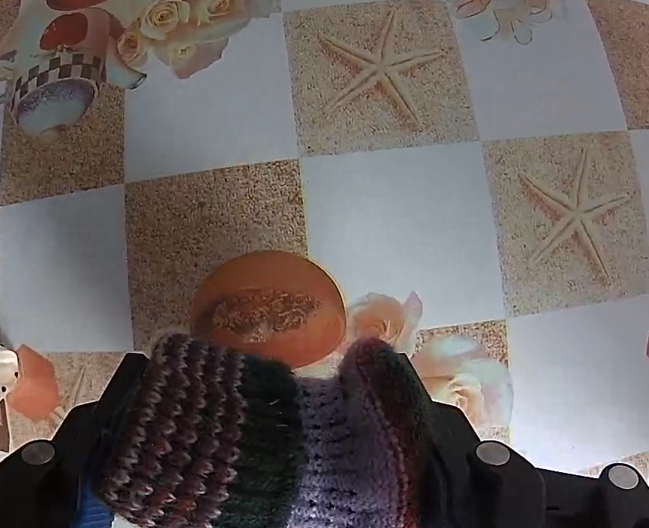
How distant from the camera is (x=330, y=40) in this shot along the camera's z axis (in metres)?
0.159

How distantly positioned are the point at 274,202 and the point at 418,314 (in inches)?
2.42

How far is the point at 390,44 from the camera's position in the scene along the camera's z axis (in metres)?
0.158

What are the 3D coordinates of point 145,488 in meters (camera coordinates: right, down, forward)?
(-0.030, 0.040, 0.070)

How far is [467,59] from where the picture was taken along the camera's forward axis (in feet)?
0.514

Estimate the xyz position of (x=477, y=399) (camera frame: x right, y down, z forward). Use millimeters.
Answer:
(53, 46, 150)

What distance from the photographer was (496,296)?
15.2 cm

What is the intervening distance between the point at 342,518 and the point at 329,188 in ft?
0.353

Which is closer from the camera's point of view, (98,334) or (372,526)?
(372,526)

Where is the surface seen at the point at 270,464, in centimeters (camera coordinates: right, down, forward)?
(-0.9, 3.6, 7.9)

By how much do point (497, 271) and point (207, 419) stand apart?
0.110 m

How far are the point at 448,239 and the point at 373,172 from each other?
34 millimetres

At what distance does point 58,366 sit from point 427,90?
0.173 m

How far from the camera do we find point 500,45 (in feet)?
0.512

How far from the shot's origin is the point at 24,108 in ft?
0.538

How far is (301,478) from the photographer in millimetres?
80

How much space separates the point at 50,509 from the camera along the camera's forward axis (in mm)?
59

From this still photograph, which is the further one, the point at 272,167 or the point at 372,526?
the point at 272,167

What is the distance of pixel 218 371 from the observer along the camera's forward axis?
0.092m

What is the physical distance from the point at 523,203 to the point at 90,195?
159 millimetres

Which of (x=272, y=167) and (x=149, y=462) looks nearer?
(x=149, y=462)
